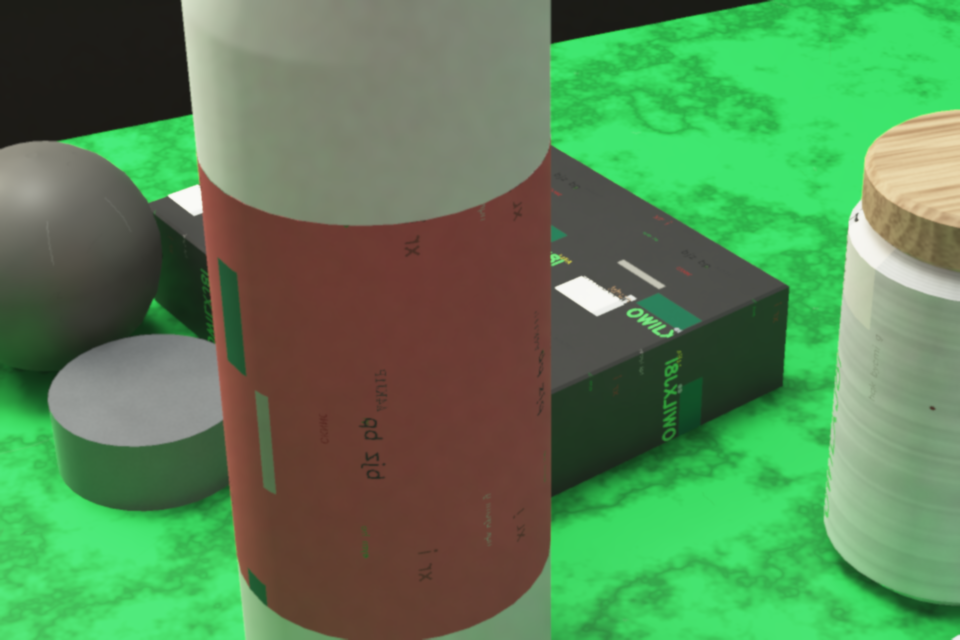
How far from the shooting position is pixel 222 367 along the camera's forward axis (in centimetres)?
48.5

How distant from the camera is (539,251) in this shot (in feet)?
1.537

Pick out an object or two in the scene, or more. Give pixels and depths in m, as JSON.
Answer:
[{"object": "cylinder", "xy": [141, 423], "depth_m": 0.602}]

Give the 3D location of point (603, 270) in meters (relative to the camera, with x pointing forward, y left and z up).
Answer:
(0.639, -0.036, 0.014)

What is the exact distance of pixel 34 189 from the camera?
62.6cm

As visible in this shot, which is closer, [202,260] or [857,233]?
[857,233]

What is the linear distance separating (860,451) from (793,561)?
0.149 feet

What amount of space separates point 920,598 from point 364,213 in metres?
0.207

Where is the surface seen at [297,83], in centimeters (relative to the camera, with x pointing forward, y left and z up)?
(42.3, 3.5, 4.6)

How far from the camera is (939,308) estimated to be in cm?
51.4

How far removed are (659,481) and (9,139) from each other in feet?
1.449

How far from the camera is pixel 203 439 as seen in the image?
0.600 metres

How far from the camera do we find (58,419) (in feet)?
1.983

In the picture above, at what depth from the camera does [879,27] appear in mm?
858

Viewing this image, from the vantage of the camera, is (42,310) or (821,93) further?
(821,93)

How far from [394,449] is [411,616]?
1.85 inches

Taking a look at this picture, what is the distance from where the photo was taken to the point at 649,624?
0.562m

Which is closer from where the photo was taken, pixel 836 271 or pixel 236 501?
pixel 236 501
